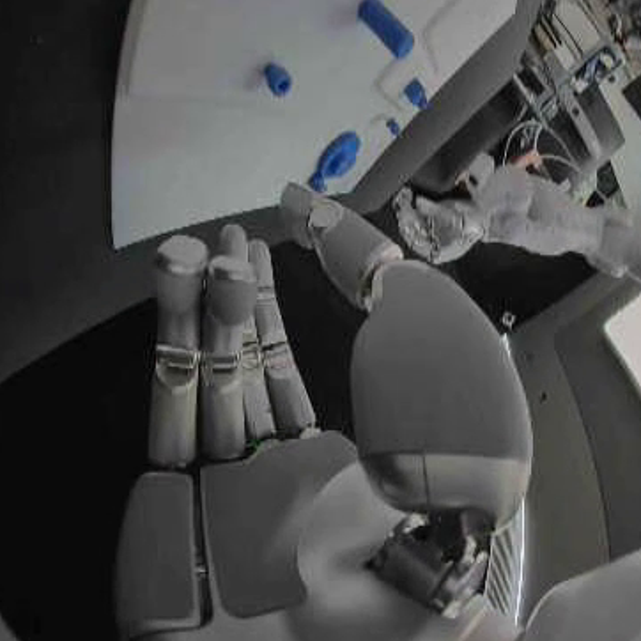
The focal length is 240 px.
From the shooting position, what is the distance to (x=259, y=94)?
130mm

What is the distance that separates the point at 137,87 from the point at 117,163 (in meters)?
0.044

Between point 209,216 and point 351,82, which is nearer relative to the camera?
point 351,82

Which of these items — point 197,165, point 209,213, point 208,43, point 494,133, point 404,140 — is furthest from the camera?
point 494,133

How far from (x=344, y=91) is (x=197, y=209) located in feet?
0.534

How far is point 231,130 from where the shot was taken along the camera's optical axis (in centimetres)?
14.2

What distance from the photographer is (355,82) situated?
17.4 centimetres

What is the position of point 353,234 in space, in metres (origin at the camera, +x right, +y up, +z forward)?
(0.012, 0.024, 0.082)

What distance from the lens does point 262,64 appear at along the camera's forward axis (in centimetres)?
11.0

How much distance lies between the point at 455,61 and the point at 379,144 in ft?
0.529

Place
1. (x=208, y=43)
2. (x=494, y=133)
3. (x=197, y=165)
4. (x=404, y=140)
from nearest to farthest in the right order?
(x=208, y=43) → (x=197, y=165) → (x=404, y=140) → (x=494, y=133)

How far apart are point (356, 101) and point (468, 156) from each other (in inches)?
51.42

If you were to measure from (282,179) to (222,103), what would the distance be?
133 mm

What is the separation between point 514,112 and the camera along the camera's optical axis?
0.838 metres

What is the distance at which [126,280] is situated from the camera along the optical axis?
189 mm

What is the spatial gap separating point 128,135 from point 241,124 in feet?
0.268

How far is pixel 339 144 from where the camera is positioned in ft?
0.789

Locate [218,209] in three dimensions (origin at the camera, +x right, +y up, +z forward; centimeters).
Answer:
(-10.1, 8.7, 21.3)

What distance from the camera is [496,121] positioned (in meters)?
0.904

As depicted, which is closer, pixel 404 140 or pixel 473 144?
pixel 404 140

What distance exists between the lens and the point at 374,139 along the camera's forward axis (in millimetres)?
305

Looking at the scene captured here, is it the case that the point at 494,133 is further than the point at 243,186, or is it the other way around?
the point at 494,133

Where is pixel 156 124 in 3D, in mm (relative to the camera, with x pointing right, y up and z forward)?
(-94, 87, 97)
